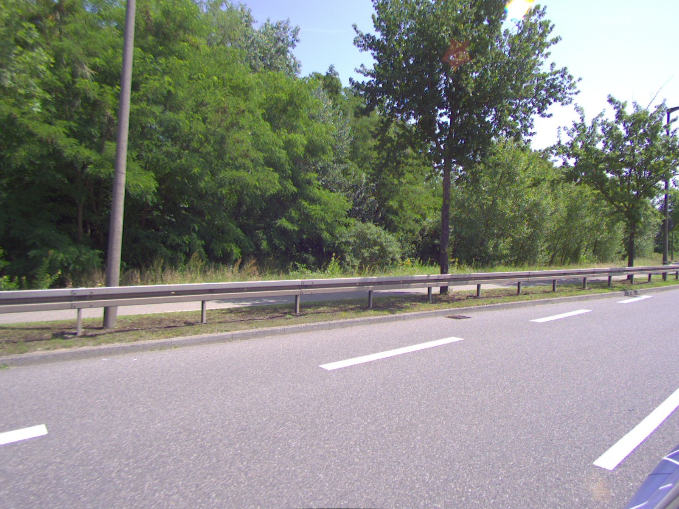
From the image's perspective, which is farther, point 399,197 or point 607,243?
point 607,243

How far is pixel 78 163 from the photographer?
12.0 m

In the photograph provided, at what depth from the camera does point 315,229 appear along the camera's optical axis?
1957cm

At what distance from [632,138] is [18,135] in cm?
2166

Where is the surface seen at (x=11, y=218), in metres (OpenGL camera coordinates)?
(-8.93, 0.94, -11.43)

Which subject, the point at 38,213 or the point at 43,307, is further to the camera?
the point at 38,213

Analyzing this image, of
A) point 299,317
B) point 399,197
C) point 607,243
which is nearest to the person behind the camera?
point 299,317

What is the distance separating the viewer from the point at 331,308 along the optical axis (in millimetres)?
9697

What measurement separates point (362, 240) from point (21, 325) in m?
13.2

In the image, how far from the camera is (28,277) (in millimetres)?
11413

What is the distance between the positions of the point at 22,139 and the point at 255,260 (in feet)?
29.9

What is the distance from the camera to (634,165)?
58.2 feet

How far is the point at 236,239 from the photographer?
683 inches

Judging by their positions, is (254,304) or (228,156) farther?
(228,156)

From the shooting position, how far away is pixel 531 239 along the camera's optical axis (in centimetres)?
2511

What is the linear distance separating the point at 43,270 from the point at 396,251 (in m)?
13.3

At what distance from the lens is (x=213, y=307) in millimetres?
9712

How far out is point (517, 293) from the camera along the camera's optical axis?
43.0 ft

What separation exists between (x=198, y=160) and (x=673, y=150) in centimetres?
1796

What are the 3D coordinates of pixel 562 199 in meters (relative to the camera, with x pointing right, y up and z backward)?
(13.32, 3.14, -25.21)

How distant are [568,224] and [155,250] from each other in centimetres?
2357

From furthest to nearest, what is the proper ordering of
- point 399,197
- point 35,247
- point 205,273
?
point 399,197, point 205,273, point 35,247

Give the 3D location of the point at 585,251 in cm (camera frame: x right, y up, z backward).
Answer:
(1996, 21, -3416)
